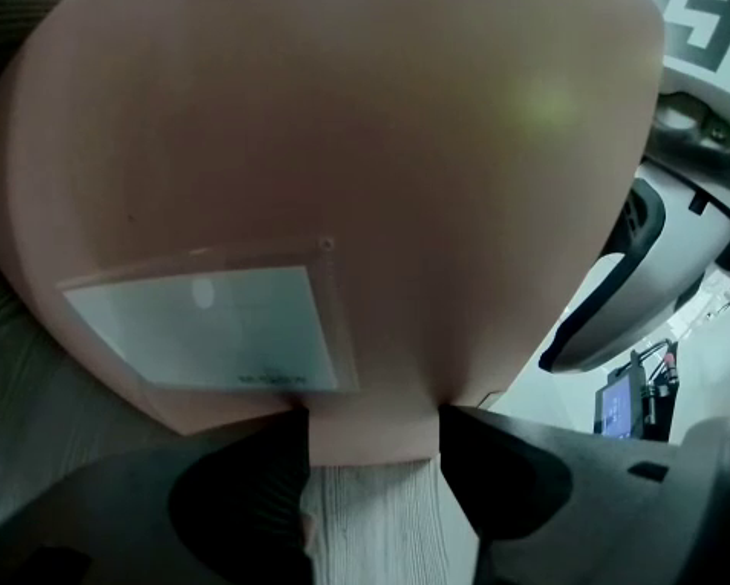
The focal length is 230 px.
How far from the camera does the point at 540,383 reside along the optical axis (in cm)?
26.8

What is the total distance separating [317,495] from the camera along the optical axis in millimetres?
187

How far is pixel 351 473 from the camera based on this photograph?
20.4 cm

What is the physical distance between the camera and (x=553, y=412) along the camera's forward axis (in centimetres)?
23.4

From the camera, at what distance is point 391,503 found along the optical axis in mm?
180

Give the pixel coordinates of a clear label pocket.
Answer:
[211, 331]

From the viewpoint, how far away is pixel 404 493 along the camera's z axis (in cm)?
18.7

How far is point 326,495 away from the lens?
18.8cm

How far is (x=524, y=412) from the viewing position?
24.0cm
